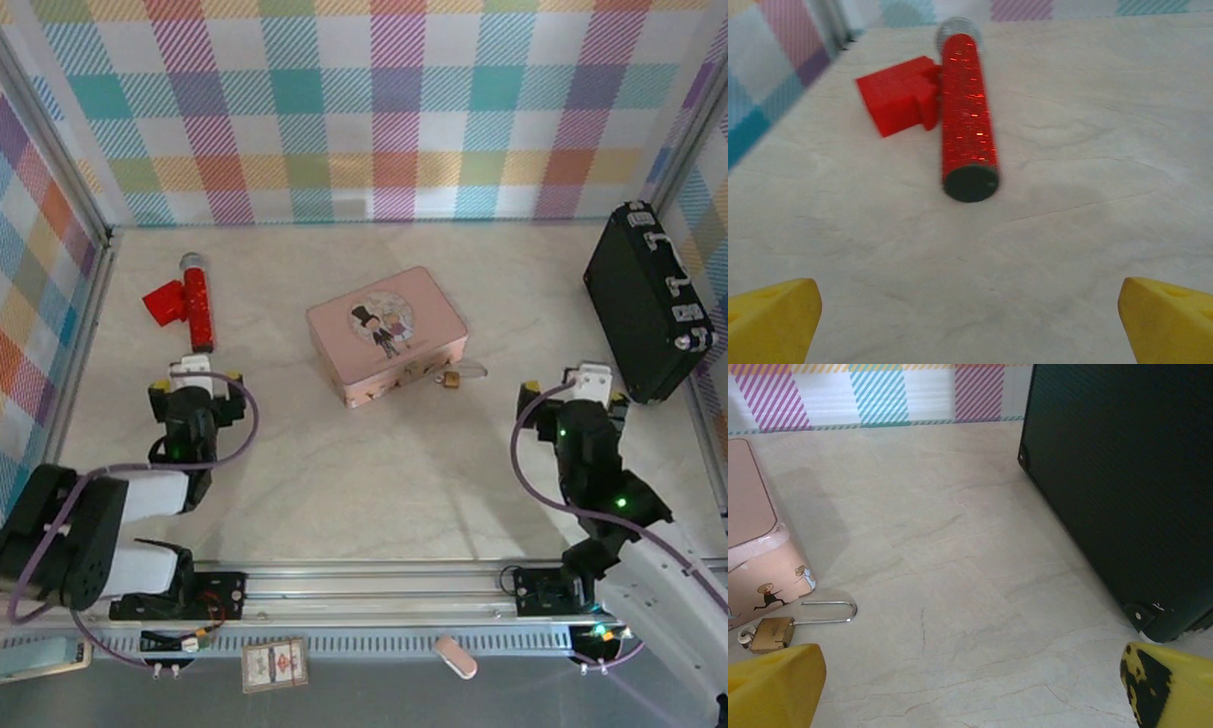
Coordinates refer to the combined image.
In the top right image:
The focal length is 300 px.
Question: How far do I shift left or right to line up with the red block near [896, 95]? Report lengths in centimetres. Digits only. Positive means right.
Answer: -6.1

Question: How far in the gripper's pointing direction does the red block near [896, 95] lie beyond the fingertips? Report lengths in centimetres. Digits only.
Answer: 19.7

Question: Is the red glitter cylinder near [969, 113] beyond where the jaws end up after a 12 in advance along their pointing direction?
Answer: No

